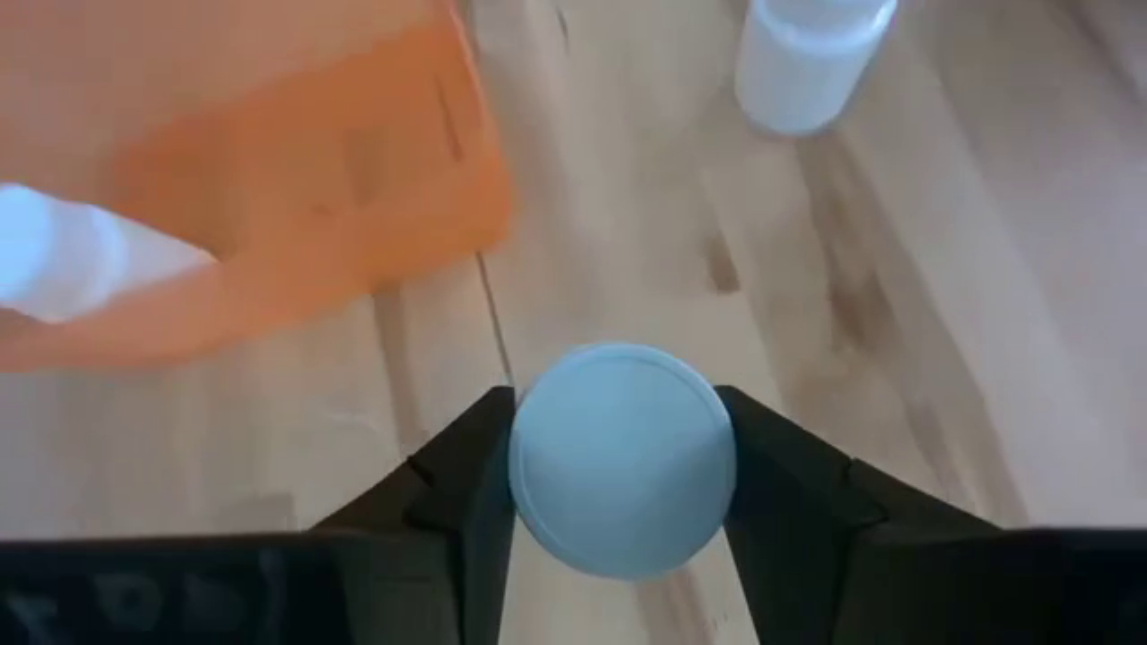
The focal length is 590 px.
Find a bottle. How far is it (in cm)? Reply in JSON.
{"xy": [81, 257], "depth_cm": 17.2}
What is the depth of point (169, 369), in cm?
22.8
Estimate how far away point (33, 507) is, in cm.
22.5
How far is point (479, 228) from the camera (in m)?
0.194
